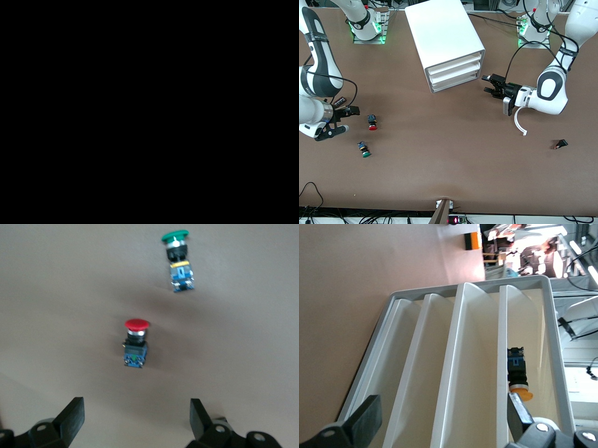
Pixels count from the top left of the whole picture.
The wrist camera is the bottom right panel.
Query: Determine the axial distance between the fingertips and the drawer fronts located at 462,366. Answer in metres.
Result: 0.154 m.
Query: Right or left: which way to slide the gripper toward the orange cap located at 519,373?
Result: Right.
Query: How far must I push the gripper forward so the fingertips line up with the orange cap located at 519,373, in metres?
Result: 0.153 m.
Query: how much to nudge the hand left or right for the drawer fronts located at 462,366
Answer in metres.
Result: Right by 0.016 m.
